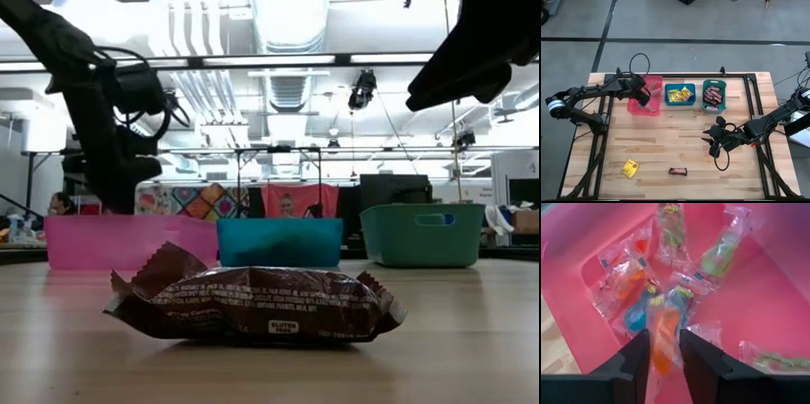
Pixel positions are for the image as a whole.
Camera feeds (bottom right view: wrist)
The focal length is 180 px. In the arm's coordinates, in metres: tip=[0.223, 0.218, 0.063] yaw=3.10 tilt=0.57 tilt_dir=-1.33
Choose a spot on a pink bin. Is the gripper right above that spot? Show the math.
Pink bin: pixel (551, 253)
Where the gripper would land: (671, 338)
Offset right in the picture ≈ -0.103 m
Offset up in the picture ≈ 0.075 m
Picture right, in the arm's axes = (cos(yaw), sin(yaw)) = (cos(3.10), sin(3.10)) = (-0.999, 0.042)
Picture up, in the arm's axes = (-sin(yaw), cos(yaw)) = (-0.042, -0.999)
Move = offset right × picture right + offset up × picture up = -0.103 × (-0.999, 0.042) + 0.075 × (-0.042, -0.999) = (0.100, -0.079) m
Goal = tip + move = (0.223, 0.218) + (0.100, -0.079) = (0.323, 0.139) m
Length of the move = √(0.100² + (-0.079)²) = 0.127 m
Lined up (within 0.02 m)? 0.127 ≥ 0.02, so no
